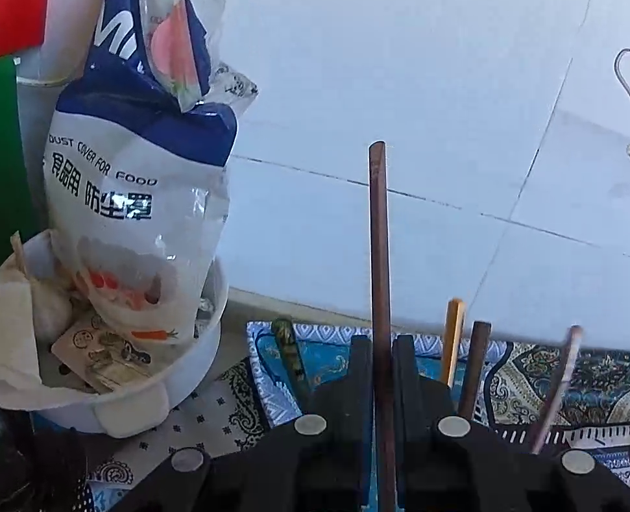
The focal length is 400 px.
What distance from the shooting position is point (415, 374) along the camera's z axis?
0.316 feet

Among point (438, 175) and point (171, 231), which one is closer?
point (171, 231)

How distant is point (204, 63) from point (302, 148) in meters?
0.147

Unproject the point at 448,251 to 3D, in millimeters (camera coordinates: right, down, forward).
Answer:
(105, -3, 303)

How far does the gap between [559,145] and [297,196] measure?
0.199 metres

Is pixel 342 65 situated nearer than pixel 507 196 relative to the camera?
Yes

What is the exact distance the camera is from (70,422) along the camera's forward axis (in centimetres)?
19.7

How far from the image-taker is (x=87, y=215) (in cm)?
19.4

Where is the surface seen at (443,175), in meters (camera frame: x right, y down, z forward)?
(0.091, -0.058, 0.270)

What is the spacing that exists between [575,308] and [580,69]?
0.707 ft

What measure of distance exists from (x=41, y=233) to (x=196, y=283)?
19.3 cm

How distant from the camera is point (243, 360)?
1.132 feet

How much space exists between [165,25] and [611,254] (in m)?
0.355

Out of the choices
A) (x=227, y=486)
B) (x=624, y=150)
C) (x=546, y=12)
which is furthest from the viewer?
(x=624, y=150)

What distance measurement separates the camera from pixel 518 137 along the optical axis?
242 mm

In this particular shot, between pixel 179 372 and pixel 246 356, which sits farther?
pixel 246 356

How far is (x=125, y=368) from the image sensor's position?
0.236 metres

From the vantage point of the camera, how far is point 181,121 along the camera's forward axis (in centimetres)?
16.4

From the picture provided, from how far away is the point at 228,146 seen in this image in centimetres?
17.7

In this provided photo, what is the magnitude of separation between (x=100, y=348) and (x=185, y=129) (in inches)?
6.69

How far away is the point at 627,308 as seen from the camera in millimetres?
294

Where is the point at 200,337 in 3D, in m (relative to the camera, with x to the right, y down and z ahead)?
(-0.073, 0.050, 0.239)

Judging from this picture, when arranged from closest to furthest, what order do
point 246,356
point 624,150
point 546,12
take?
point 546,12
point 624,150
point 246,356
